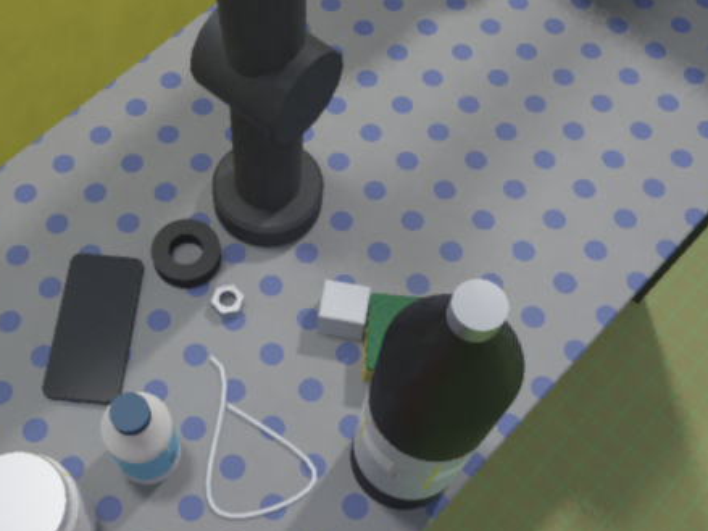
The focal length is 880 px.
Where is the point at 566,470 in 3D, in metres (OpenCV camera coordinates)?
(0.336, 0.326, 1.414)

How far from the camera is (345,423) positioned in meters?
0.757

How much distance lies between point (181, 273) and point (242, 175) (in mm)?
106

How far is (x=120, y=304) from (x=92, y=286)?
32 millimetres

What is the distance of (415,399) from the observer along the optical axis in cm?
51.8

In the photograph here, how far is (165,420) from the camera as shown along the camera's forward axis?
657 mm

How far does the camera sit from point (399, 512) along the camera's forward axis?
72.5 centimetres

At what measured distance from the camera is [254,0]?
1.865 feet

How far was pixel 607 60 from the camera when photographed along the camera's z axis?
96.6cm

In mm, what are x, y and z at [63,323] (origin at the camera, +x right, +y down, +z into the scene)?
(-261, 52, 768)

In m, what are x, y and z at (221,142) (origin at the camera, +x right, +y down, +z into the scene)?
(-0.134, -0.123, 0.880)

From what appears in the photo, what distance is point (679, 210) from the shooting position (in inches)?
34.87

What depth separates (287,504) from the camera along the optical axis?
71.7 centimetres

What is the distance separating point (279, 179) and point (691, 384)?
99.8 cm

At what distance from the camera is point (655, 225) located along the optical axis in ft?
2.873
